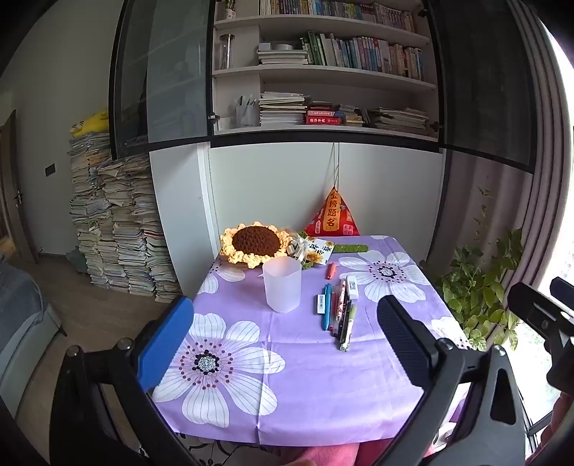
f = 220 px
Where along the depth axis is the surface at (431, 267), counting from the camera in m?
Approximately 1.034 m
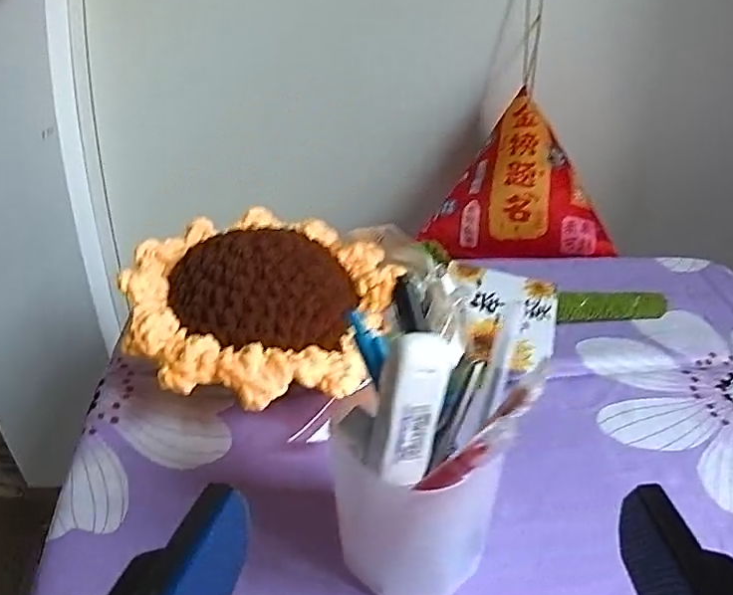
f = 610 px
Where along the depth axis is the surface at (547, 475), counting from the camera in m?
Approximately 0.344 m
